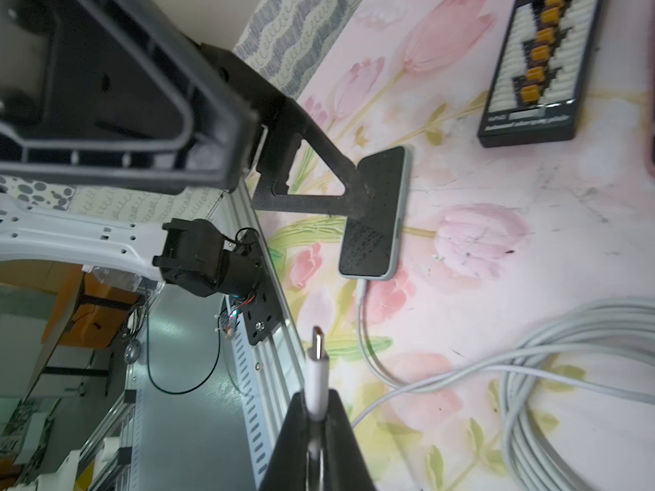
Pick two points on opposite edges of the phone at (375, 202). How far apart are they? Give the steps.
Real size ~ 14.9 cm
Edge pixels: (365, 278), (383, 151)
Size in pixels = sqrt((383 - 365)**2 + (278 - 151)**2) = 128 px
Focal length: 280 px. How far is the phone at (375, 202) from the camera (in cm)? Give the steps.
Distance from the camera = focal length * real size / size in pixels = 280 * 14.9 / 128 = 32.6 cm
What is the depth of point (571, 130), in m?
0.21
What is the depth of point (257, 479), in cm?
34.0
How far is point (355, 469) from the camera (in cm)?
6.3
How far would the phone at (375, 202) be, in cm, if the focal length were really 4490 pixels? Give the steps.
Distance from the camera = focal length * real size / size in pixels = 4490 * 14.9 / 128 = 522.7 cm
